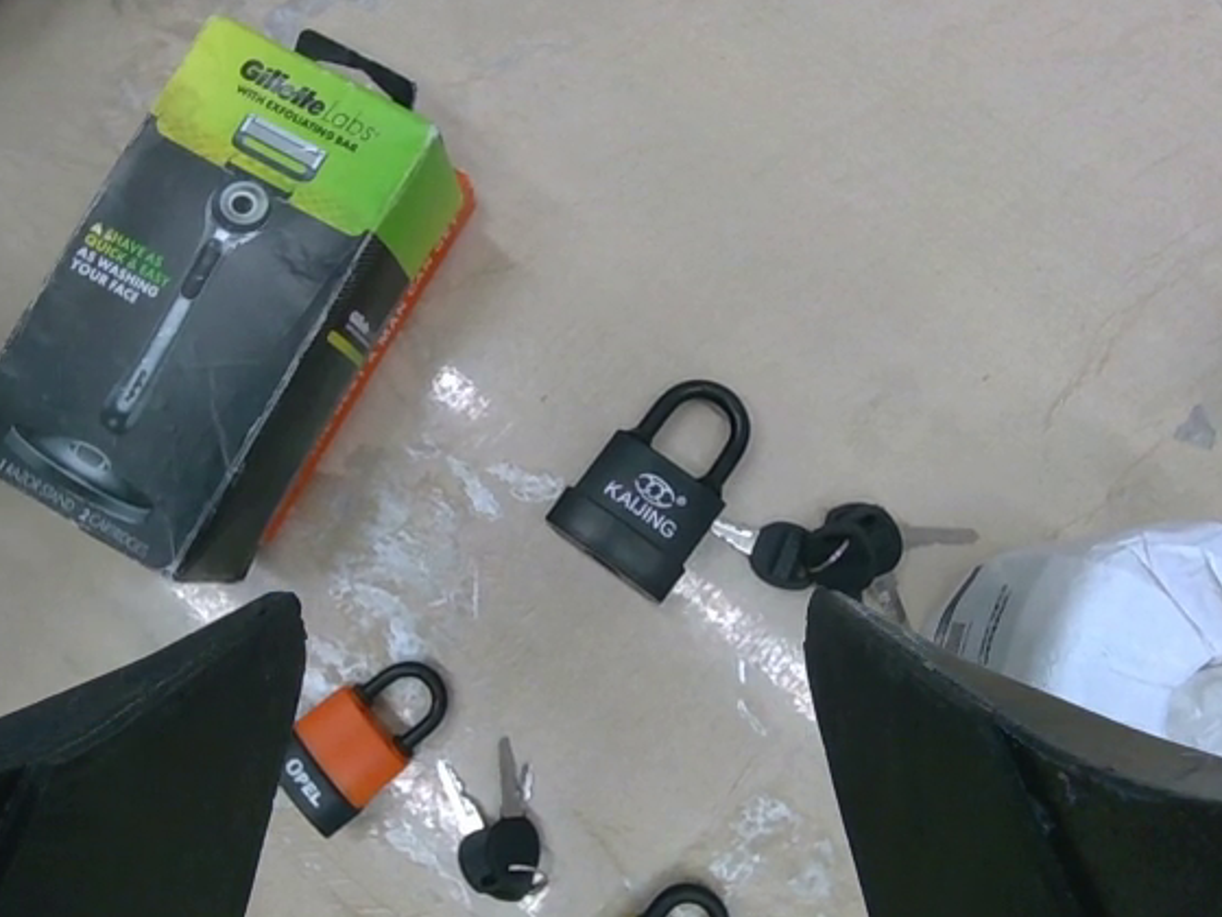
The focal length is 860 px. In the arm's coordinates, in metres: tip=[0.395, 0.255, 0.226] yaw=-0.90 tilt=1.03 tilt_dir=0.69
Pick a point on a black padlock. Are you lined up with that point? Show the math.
Black padlock: at (653, 498)
Going straight down, the gripper lands at: (576, 625)
Offset right in the picture: about 0.031 m
Offset up in the picture: about 0.048 m
Picture right, in the arm's axes = (cos(yaw), sin(yaw)) = (cos(-0.90), sin(-0.90)) = (0.622, -0.783)
Picture up, in the arm's axes = (-sin(yaw), cos(yaw)) = (0.783, 0.622)
Move = offset right * picture right + offset up * picture up = 0.031 * (0.622, -0.783) + 0.048 * (0.783, 0.622) = (0.057, 0.006) m
Goal = tip + move = (0.395, 0.255) + (0.057, 0.006) = (0.452, 0.261) m
Distance to move = sqrt(0.057^2 + 0.006^2) = 0.057 m
Lined up (within 0.02 m)? 0.057 >= 0.02, so no
